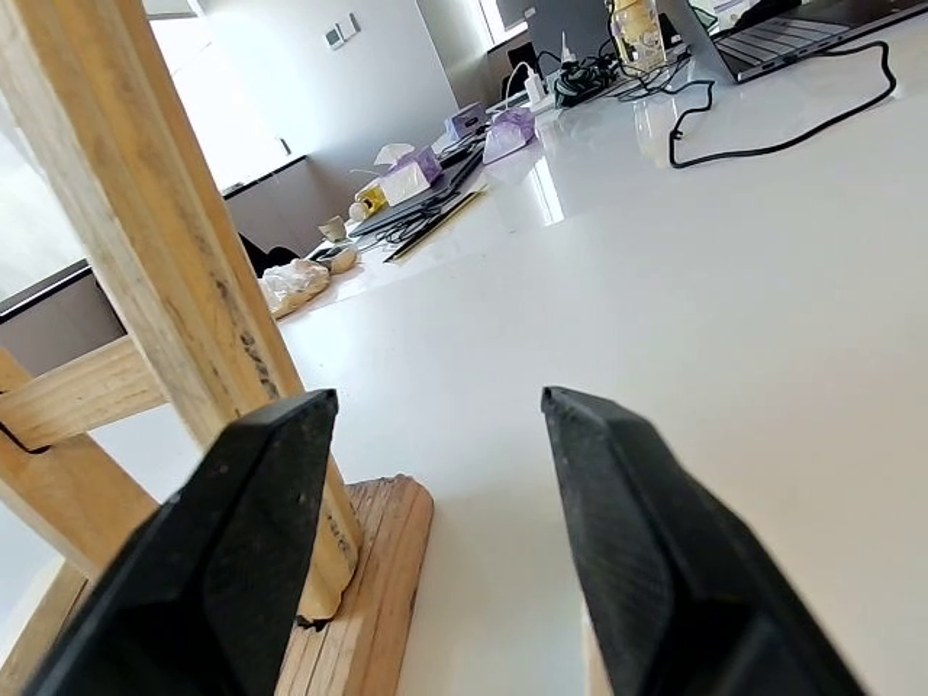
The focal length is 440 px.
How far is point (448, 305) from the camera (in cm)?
40.9
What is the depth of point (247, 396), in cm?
12.9
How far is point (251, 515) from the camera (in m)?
0.07
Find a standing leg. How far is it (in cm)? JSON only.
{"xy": [161, 276], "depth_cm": 10.9}
